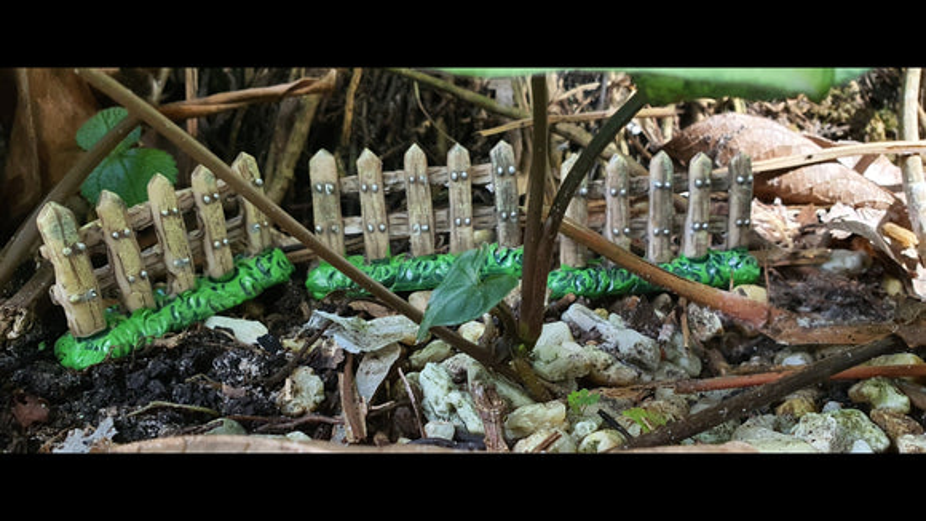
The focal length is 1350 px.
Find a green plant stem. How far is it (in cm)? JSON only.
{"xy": [269, 206], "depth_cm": 54.5}
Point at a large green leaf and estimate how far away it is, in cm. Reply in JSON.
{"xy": [717, 80], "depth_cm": 39.1}
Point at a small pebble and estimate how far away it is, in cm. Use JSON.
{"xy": [840, 430], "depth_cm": 53.8}
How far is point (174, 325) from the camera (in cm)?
65.2
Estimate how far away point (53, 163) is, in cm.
69.9
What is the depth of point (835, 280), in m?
0.679
